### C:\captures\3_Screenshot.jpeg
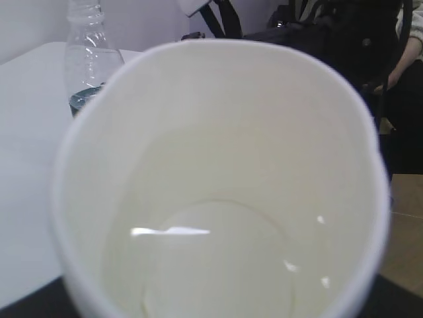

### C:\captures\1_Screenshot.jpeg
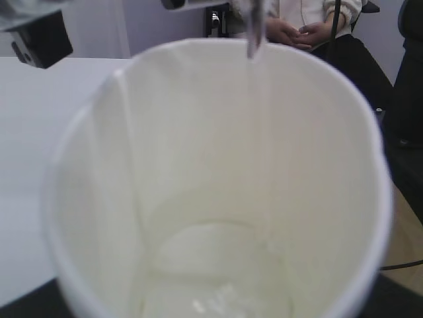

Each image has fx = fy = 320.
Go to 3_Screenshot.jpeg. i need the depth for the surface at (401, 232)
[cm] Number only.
130.1

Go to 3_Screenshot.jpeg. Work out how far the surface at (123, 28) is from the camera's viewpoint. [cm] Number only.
96.9

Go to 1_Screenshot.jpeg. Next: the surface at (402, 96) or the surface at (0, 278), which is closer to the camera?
surface at (0, 278)

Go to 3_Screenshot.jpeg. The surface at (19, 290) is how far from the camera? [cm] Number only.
25.0

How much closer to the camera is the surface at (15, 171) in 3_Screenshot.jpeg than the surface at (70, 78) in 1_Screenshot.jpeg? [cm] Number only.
23.9

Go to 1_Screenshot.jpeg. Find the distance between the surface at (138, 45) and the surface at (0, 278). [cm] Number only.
110.5

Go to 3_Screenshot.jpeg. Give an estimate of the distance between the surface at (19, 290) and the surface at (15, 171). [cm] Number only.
15.5

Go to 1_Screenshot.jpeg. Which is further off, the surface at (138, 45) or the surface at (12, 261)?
surface at (138, 45)

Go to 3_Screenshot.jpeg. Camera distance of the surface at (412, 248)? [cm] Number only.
123.1

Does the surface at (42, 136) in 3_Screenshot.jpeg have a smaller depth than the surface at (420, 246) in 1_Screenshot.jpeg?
No.

